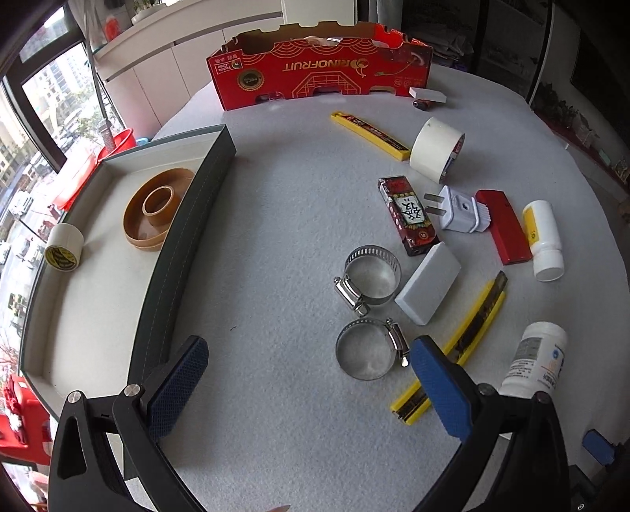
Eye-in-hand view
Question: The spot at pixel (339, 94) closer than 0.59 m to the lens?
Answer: Yes

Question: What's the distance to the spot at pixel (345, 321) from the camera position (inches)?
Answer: 5.4 in from the camera.

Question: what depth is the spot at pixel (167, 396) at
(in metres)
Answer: Looks like 0.066 m.

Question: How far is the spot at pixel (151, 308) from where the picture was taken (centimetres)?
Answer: 11.9 cm from the camera.

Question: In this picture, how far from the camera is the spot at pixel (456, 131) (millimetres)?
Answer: Around 138 mm.

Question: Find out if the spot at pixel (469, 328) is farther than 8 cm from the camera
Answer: Yes

